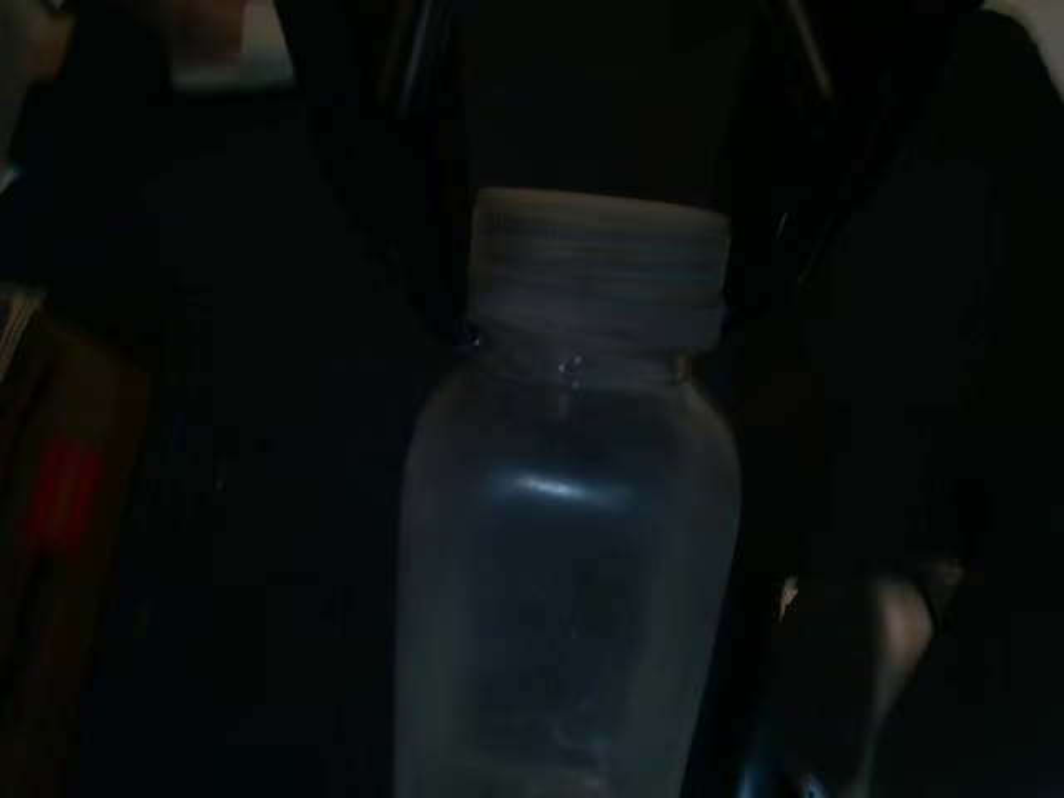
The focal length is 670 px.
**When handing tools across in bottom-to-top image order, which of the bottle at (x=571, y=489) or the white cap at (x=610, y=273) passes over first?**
The bottle.

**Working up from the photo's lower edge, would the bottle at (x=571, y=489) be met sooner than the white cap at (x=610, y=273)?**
Yes.

